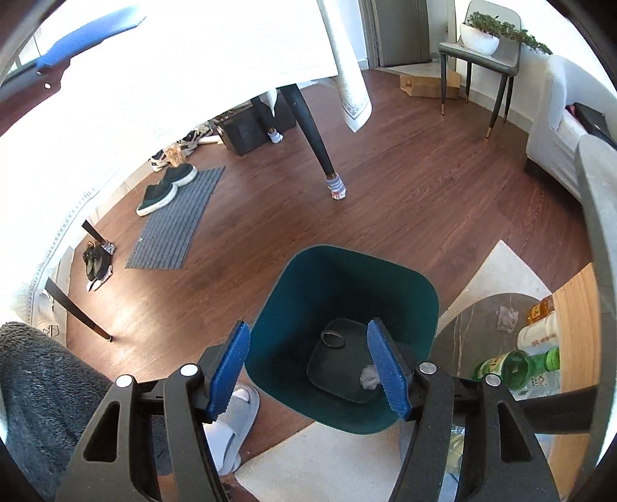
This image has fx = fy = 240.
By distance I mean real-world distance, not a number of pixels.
Input: Any idea how far pixel (373, 254) is from pixel (238, 122)?
Output: about 32.8 in
Input: How far is pixel (238, 122) from where the picture was taken?
Output: about 36.0 in
Input: How much distance separates the camera from pixel (471, 126)?
Output: about 35.5 in
Input: Based on this photo, what's the distance between pixel (471, 126) and pixel (389, 311)?
Output: about 47.2 in
Input: how far pixel (164, 175) from pixel (314, 449)
Output: about 52.3 in
Input: Does the camera see pixel (389, 311) at a greater distance than pixel (373, 254)? Write 1 for yes and 0 for no.
Output: 0
